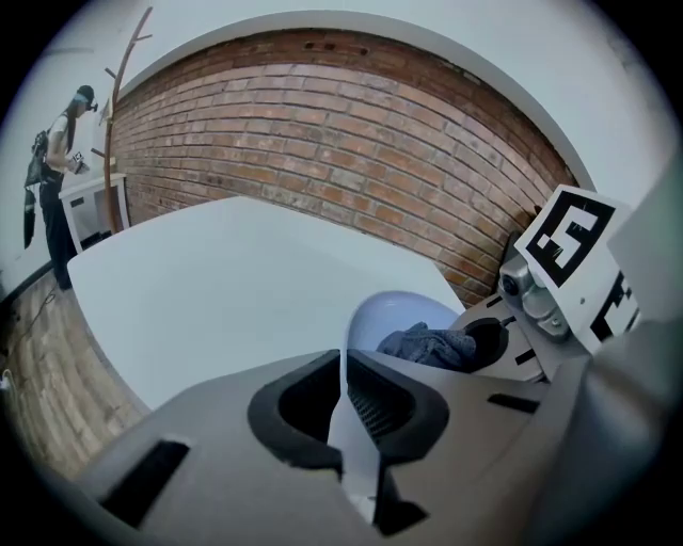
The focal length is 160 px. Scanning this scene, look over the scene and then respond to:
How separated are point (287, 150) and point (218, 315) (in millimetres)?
574

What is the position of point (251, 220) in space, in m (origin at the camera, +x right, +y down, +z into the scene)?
(-0.256, -0.146, 0.408)

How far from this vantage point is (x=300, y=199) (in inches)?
21.83

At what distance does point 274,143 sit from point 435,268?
0.733 meters

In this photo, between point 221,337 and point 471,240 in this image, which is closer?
point 221,337

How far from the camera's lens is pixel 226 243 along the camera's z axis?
28.1 cm

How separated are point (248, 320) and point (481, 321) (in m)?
0.243

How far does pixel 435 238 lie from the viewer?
21.57 inches

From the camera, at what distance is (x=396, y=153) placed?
43.5 cm

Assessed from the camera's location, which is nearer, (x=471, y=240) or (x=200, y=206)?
(x=200, y=206)

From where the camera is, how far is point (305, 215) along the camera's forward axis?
0.562m

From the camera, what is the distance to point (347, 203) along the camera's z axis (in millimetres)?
539

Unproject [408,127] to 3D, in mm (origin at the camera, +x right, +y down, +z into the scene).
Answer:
(210, -462, 388)

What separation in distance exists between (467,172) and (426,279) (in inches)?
16.33

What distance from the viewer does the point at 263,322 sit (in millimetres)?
180

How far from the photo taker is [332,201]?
0.542 metres

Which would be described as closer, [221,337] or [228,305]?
[221,337]
